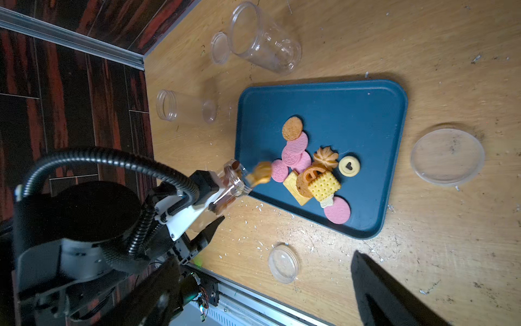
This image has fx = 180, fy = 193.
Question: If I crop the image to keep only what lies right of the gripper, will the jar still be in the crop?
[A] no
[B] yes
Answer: A

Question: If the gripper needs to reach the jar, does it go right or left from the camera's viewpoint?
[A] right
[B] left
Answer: B

